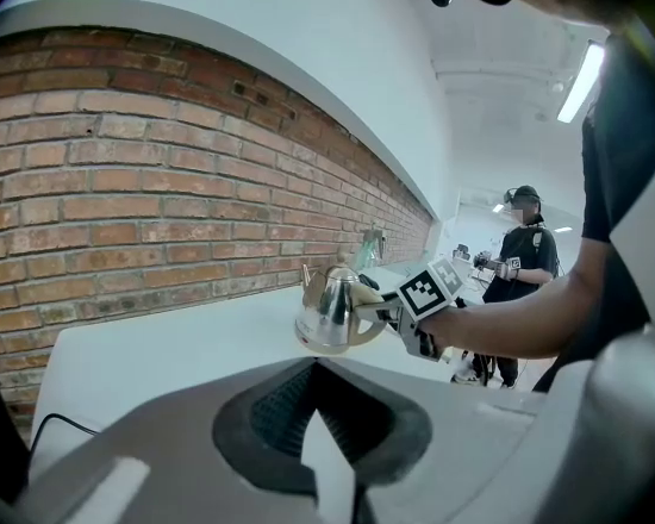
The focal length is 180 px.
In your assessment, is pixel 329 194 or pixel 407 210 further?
pixel 407 210

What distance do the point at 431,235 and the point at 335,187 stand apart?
9.690 feet

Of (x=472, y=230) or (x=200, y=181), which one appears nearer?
(x=200, y=181)

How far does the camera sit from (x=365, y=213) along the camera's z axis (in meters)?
1.057

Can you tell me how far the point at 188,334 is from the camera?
332mm

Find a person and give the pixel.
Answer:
(522, 261)

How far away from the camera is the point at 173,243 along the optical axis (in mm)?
363

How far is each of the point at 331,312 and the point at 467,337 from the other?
0.255 metres

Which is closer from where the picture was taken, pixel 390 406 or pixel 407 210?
pixel 390 406

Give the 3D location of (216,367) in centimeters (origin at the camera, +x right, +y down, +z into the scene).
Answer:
(-21.1, 20.3, 27.6)

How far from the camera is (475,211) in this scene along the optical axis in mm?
4794

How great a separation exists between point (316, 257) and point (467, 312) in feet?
2.117

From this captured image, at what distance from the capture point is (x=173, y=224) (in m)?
0.352

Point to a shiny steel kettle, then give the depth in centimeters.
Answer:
(328, 306), 37.8 centimeters

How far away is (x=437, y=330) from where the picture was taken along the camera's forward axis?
0.254 metres

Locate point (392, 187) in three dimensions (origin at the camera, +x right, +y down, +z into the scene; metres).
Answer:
(0.495, -0.564, 1.279)

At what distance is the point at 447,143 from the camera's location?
2.111 m

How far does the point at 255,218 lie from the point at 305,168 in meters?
0.276

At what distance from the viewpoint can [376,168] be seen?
1026mm
